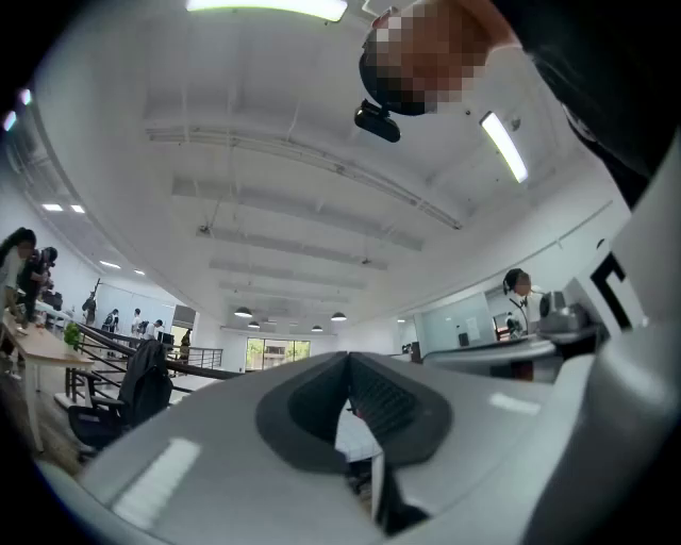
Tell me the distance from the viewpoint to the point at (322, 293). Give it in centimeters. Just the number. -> 579.0
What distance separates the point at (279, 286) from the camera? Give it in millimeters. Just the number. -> 5135
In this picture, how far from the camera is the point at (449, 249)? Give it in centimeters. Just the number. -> 331.8
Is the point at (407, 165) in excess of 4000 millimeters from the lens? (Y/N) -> N
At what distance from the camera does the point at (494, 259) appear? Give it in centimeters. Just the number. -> 239.1
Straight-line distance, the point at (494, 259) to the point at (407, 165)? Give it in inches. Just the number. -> 92.9
